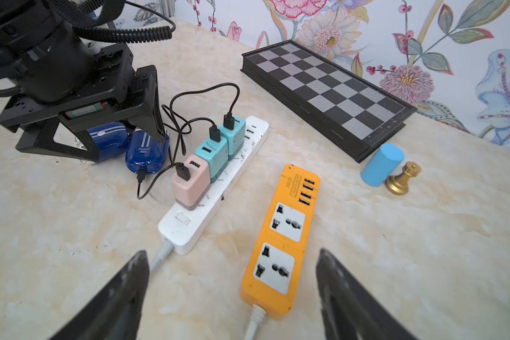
For alignment with the white plastic power strip seen at (184, 224), the direction of travel is left.
For alignment with the orange plastic power strip seen at (273, 270), the direction of travel is right.
For alignment with the black USB plug seen at (181, 170), the direction of travel is left.
According to the wrist camera, the orange plastic power strip seen at (273, 270) sits relative to the claw's center line at 11.4 cm down.
Measured along the approach axis, the fingertips are short of the black USB plug seen at (181, 170) by 12.2 cm.
